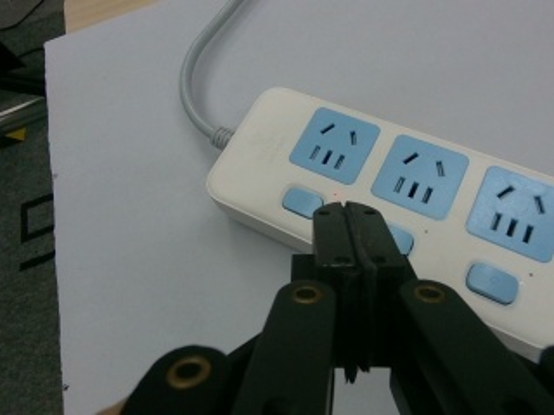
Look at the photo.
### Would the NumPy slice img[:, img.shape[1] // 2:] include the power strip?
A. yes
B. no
A

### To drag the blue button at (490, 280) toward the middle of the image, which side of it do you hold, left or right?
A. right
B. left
B

